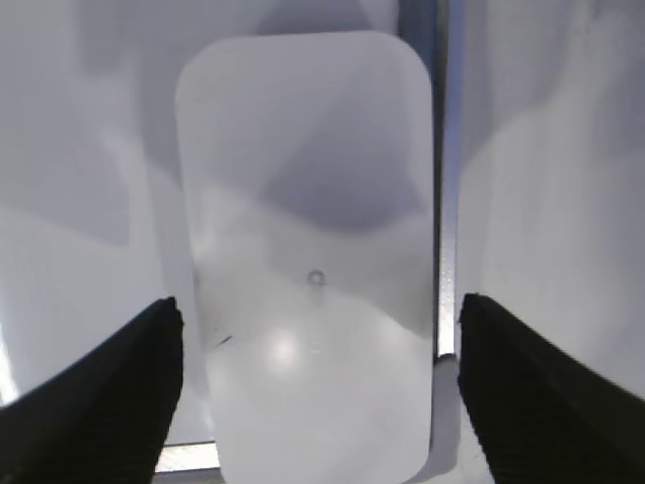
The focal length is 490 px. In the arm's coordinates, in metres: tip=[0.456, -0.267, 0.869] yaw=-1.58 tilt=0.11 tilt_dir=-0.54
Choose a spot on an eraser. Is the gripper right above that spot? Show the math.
Eraser: pixel (307, 232)
Where the gripper would land: (317, 307)
Gap right in the image: about -0.002 m
Gap up in the image: about 0.020 m
Image right, in the arm's axes = (cos(yaw), sin(yaw)) = (cos(-1.58), sin(-1.58)) = (-0.009, -1.000)
Image up, in the arm's axes = (-sin(yaw), cos(yaw)) = (1.000, -0.009)
Move = gap right * image right + gap up * image up = -0.002 * (-0.009, -1.000) + 0.020 * (1.000, -0.009) = (0.020, 0.002) m
New position = tip + move = (0.456, -0.267) + (0.020, 0.002) = (0.476, -0.265) m
Length of the move = sqrt(0.020^2 + 0.002^2) = 0.02010 m
Lined up (within 0.02 m)? 0.02010 >= 0.02, so no
